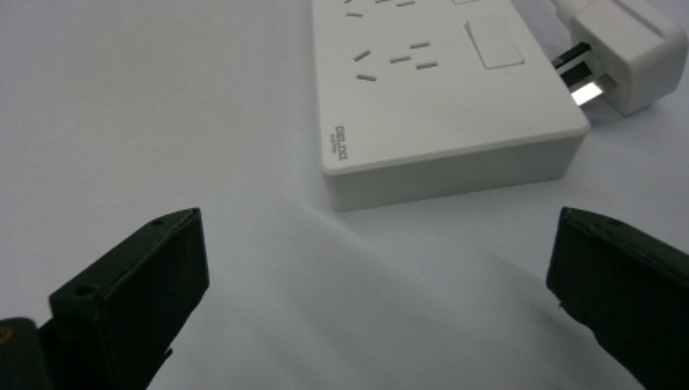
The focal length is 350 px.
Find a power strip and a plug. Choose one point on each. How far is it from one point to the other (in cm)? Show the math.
Power strip: at (450, 116), depth ≈ 11.9 cm
Plug: at (634, 39), depth ≈ 11.4 cm
Gap in the image plane ≈ 6.3 cm
Depth gap = 11.9 - 11.4 = 0.5 cm
Total distance = √(gap in the image plane² + depth gap²) = √(6.3² + 0.5²) = 6.3 cm
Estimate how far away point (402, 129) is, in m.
0.119
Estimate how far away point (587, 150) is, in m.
0.132
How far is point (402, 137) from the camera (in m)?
0.117
